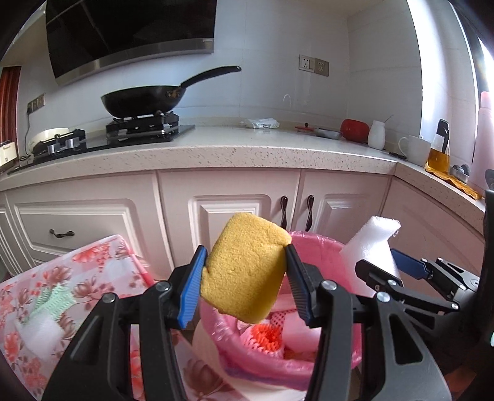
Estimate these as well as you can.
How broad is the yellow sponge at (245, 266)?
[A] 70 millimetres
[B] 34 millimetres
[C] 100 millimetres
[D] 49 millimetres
[D]
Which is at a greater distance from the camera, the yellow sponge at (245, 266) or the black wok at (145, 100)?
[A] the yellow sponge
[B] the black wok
[B]
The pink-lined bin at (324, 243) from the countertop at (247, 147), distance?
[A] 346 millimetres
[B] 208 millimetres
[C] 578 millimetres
[B]
